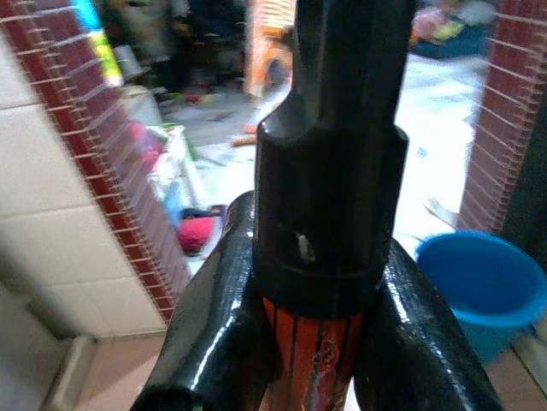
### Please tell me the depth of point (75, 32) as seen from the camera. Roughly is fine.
About 69 centimetres from the camera.

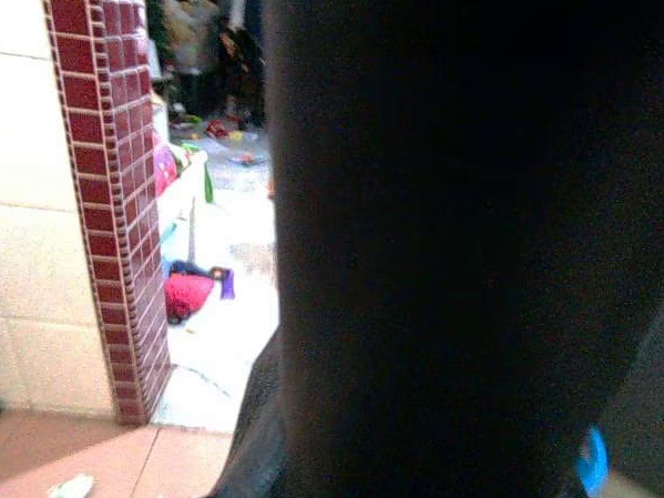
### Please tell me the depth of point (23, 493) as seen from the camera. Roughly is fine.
About 86 centimetres from the camera.

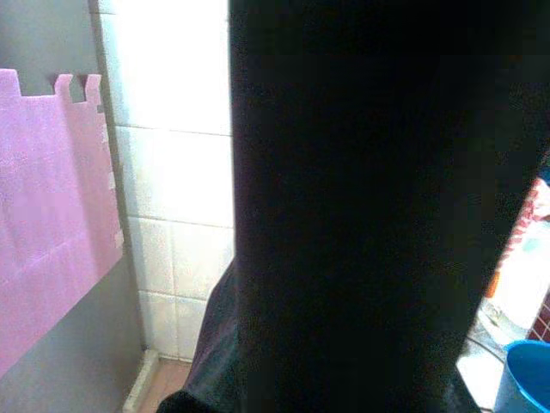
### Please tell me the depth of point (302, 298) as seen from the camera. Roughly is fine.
About 7 centimetres from the camera.

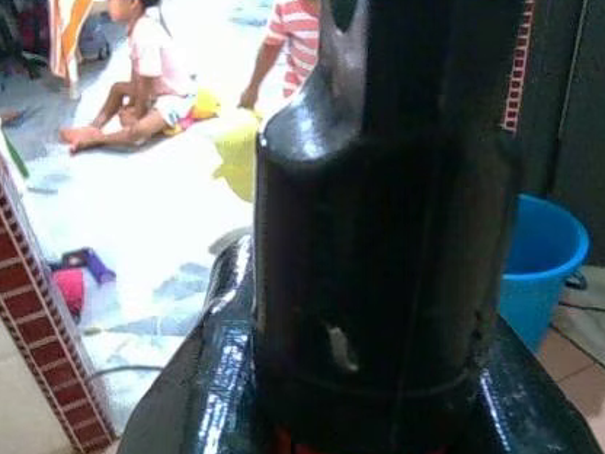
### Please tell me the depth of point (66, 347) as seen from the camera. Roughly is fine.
About 93 centimetres from the camera.

